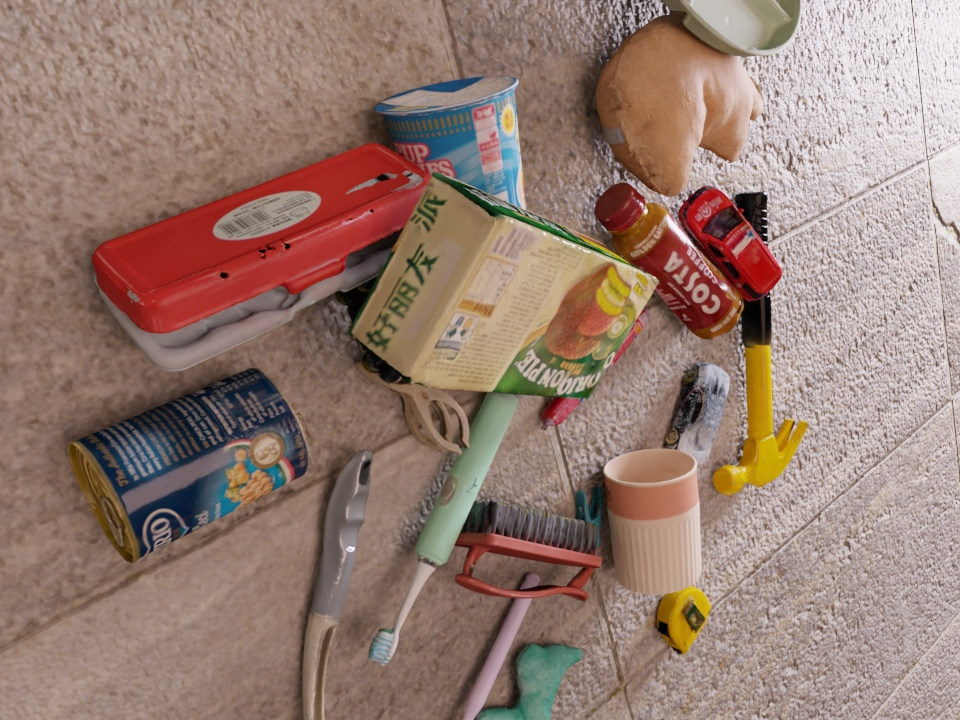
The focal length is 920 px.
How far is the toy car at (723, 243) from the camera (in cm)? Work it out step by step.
Edge pixels: (689, 195), (770, 291)
Physical size across the view ≈ 11.7 cm
Size in pixels = √((770 - 689)² + (291 - 195)²) = 126 px
Depth = focal length × physical size / size in pixels = 920 × 11.7 / 126 = 85.4 cm
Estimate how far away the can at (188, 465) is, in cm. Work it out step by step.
Edge pixels: (92, 511), (293, 410)
Physical size across the view ≈ 13.2 cm
Size in pixels = √((293 - 92)² + (511 - 410)²) = 225 px
Depth = focal length × physical size / size in pixels = 920 × 13.2 / 225 = 54.0 cm
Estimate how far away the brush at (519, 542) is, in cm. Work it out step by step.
Edge pixels: (456, 541), (600, 566)
Physical size across the view ≈ 11.7 cm
Size in pixels = √((600 - 456)² + (566 - 541)²) = 146 px
Depth = focal length × physical size / size in pixels = 920 × 11.7 / 146 = 73.7 cm
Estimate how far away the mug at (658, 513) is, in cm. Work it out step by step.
Edge pixels: (648, 448), (659, 595)
Physical size across the view ≈ 13.3 cm
Size in pixels = √((659 - 648)² + (595 - 448)²) = 147 px
Depth = focal length × physical size / size in pixels = 920 × 13.3 / 147 = 83.2 cm
